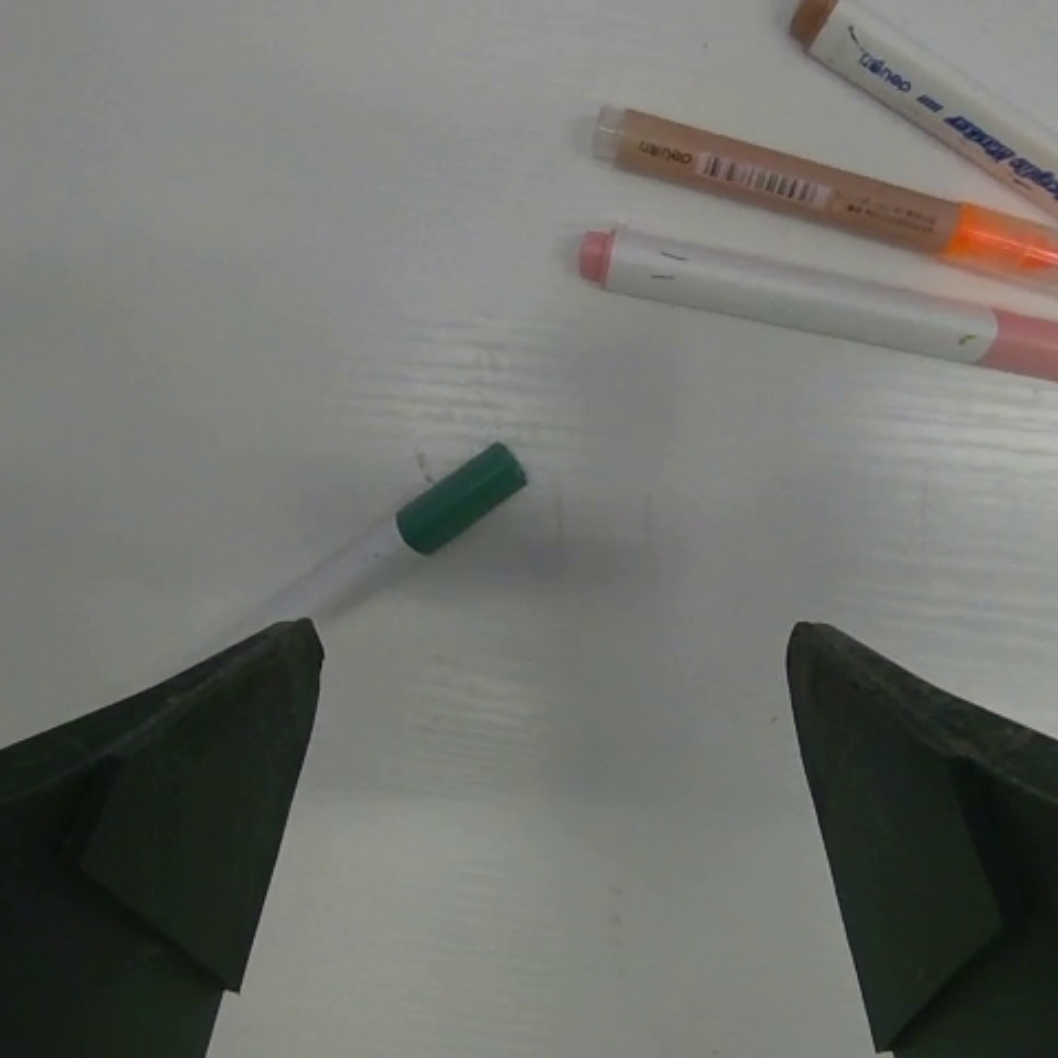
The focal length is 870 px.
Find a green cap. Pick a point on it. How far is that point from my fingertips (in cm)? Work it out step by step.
Where the fingertips would meet: pixel (552, 635), depth: about 14.9 cm
Green cap: pixel (488, 479), depth: about 19.8 cm
Ahead = object depth - fingertip depth = 19.8 - 14.9 = 4.9 cm
Right of the fingertips: about -1.7 cm
Down from the fingertips: about -3.0 cm
Distance = sqrt(ahead^2 + right^2 + down^2) = sqrt(4.9^2 + (-1.7)^2 + (-3.0)^2) = 6.0 cm
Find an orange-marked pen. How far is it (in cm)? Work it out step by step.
Location: (984, 241)
Edges: (851, 230), (866, 177)
Size in pixels = sqrt((866 - 851)^2 + (230 - 177)^2) = 55 px
Real size: about 1.1 cm
Depth = focal length * real size / size in pixels = 870 * 1.1 / 55 = 17.4 cm
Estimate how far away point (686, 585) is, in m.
0.21
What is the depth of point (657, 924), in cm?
22.2
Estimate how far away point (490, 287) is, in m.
0.20
